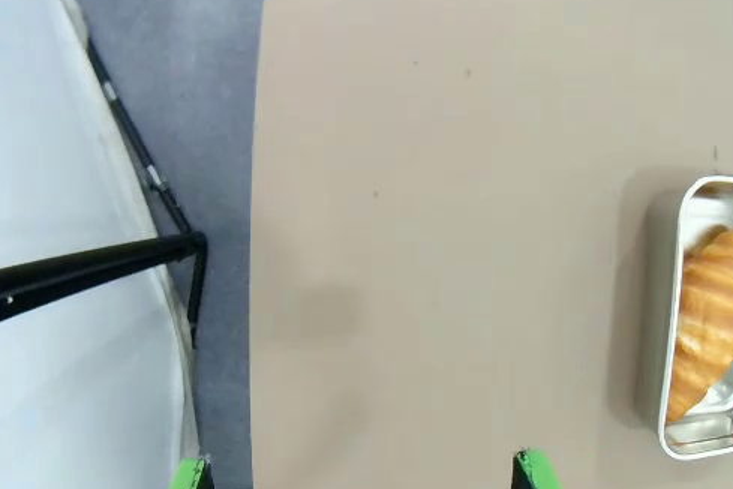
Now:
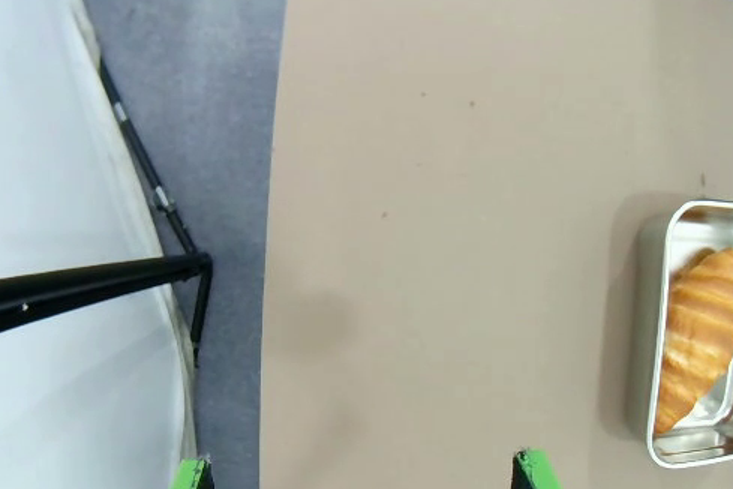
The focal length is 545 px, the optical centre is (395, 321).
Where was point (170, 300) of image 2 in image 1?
[165, 281]
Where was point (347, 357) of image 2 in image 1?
[341, 347]
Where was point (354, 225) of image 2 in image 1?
[345, 207]
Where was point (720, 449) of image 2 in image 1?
[732, 438]
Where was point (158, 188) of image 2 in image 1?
[150, 167]
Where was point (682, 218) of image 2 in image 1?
[696, 194]
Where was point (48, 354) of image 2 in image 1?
[41, 343]
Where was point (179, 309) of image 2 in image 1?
[174, 290]
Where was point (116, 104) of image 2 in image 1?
[105, 83]
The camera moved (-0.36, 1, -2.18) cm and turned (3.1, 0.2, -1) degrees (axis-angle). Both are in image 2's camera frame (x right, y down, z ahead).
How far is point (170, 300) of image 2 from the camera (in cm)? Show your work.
In image 1: (165, 281)
Lens distortion: too large to triangulate
Depth by eye ≈ 107.9 cm
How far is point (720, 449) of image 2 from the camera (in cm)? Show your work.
In image 1: (732, 438)
Lens distortion: too large to triangulate
Depth by eye ≈ 37.4 cm
